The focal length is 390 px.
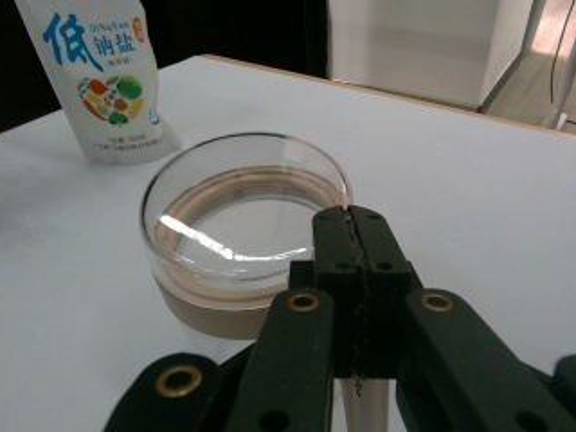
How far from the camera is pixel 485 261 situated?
24.3cm

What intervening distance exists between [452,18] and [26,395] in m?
1.718

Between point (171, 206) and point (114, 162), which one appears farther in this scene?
point (114, 162)

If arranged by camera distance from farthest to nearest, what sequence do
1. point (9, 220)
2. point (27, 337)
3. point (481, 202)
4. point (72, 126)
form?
point (72, 126) > point (9, 220) > point (481, 202) > point (27, 337)

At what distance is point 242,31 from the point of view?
4.776ft

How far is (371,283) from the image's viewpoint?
7.8 centimetres

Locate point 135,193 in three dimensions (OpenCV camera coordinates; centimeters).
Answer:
(-13.0, -1.9, 34.3)

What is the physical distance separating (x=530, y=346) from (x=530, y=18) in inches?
95.01

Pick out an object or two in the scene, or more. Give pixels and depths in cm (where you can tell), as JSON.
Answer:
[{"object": "jar", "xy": [240, 243]}, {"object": "pouch", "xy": [99, 81], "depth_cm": 32.9}]

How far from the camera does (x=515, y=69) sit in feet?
6.709

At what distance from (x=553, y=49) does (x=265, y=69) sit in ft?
7.758

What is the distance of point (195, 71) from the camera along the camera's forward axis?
1.838 ft

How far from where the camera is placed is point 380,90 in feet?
5.990

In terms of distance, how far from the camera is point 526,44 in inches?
81.86

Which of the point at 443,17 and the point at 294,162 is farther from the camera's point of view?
the point at 443,17

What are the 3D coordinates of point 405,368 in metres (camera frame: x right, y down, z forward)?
(0.023, 0.030, 0.074)

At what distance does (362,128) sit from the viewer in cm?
39.1

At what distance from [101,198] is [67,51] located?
119mm
